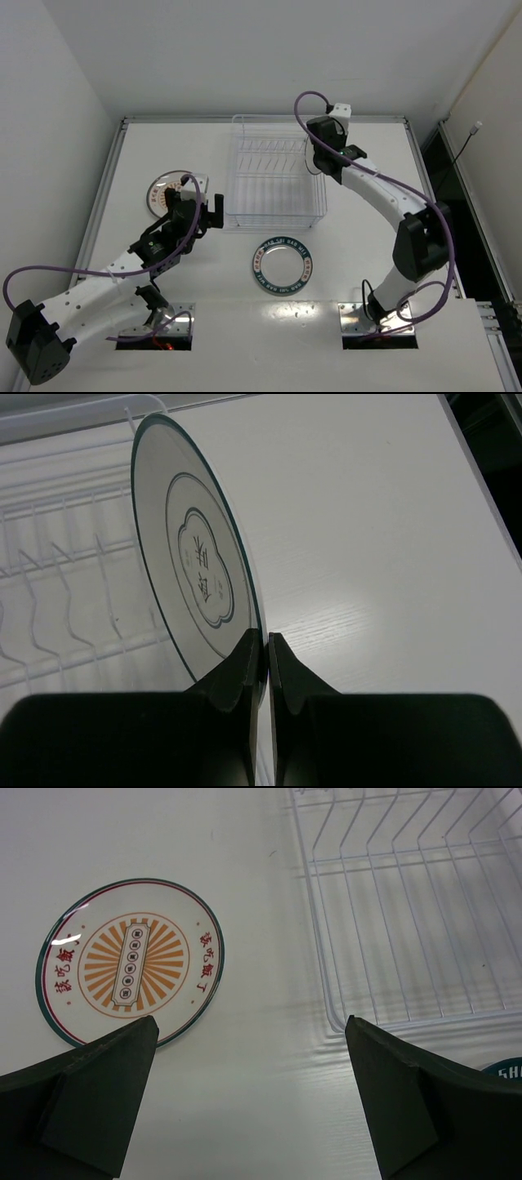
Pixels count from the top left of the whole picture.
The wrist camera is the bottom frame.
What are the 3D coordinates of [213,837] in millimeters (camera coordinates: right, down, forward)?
(-65, -189, 409)

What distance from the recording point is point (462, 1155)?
6.6 cm

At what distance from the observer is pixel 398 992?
33.0cm

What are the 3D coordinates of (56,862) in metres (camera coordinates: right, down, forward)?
(-0.267, -0.157, 0.408)

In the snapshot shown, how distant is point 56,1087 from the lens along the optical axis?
7.7cm

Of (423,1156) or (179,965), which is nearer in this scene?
(423,1156)

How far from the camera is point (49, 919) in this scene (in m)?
0.38

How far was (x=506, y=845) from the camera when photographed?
384 millimetres

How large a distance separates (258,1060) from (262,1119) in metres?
0.05

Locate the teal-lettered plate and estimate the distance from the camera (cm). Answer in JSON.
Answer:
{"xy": [507, 1069], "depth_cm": 28.6}

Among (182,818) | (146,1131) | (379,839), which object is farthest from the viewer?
(182,818)

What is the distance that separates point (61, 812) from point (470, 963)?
55.3 cm

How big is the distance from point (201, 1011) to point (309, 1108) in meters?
0.14

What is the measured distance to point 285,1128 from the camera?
0.29 m

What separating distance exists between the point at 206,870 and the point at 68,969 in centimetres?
19.5

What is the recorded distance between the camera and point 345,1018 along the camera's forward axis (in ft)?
1.06

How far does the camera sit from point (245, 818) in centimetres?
41.7

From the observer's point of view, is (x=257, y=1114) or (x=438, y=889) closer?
(x=257, y=1114)
